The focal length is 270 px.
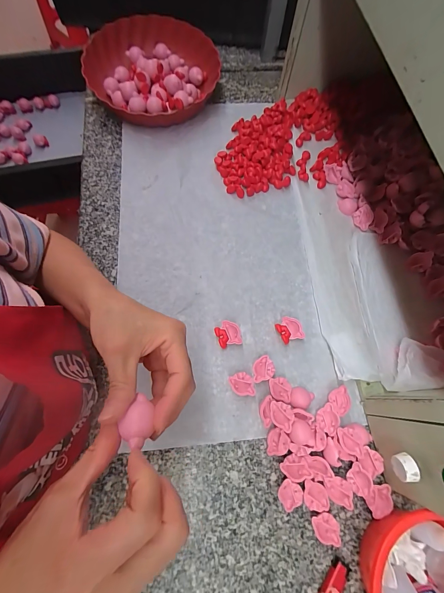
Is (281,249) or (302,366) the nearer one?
(302,366)

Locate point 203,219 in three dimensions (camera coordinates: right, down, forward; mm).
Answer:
(-31, -127, 449)

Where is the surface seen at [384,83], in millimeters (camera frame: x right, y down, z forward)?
(282, -369, 472)

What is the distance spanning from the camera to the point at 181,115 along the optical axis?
0.485 meters

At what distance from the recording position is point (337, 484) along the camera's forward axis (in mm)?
328

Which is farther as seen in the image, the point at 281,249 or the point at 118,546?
the point at 281,249

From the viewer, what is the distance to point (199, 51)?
0.529m

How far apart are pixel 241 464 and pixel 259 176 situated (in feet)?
1.438

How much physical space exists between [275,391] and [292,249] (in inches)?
8.82

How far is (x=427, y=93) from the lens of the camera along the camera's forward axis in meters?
0.216

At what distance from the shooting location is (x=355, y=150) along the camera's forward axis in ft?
1.551

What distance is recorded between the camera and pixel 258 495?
1.088ft

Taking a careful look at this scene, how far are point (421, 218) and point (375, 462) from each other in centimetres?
34.9

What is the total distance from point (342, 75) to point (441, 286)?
0.416 meters

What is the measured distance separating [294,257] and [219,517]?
36.6cm

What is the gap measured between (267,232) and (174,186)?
17.7 cm

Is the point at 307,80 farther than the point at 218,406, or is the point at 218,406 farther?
the point at 307,80

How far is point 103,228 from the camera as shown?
1.435 ft

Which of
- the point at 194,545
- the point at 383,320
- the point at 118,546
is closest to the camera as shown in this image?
the point at 118,546

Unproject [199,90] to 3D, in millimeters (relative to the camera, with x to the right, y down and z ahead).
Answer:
(-45, -406, 537)

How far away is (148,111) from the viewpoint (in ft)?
1.530

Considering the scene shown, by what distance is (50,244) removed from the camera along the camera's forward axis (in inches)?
12.88

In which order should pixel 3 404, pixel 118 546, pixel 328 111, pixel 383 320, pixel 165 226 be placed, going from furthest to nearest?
pixel 328 111 > pixel 165 226 > pixel 383 320 > pixel 3 404 > pixel 118 546
